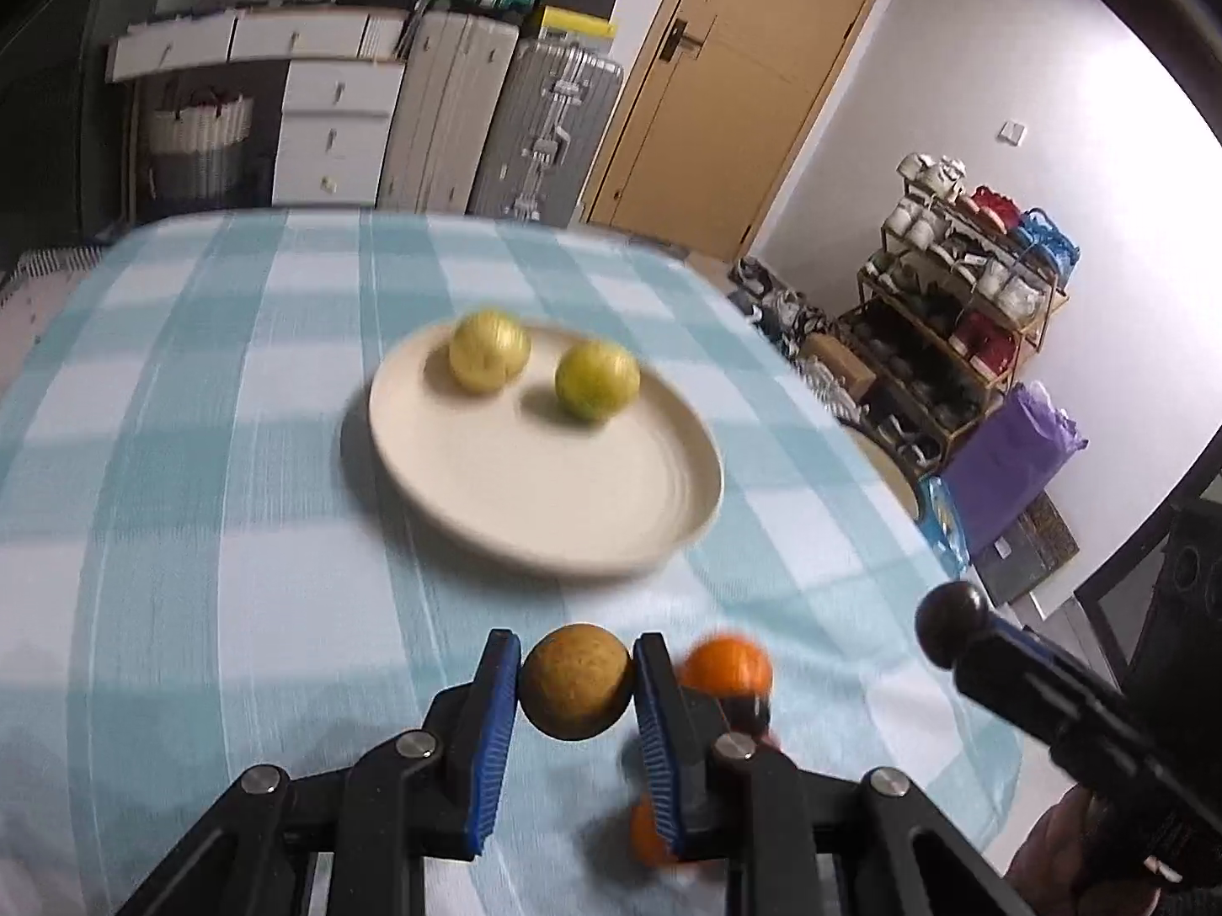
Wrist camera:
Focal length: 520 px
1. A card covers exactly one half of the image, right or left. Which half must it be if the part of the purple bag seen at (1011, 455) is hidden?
right
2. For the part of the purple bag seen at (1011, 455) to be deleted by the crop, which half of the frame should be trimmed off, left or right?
right
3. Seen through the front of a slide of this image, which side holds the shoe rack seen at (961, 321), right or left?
right
